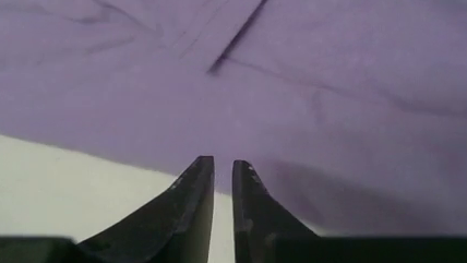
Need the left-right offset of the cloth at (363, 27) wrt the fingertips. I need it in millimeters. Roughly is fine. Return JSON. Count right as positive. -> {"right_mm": 54}
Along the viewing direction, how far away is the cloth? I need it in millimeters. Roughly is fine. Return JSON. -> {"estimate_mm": 166}
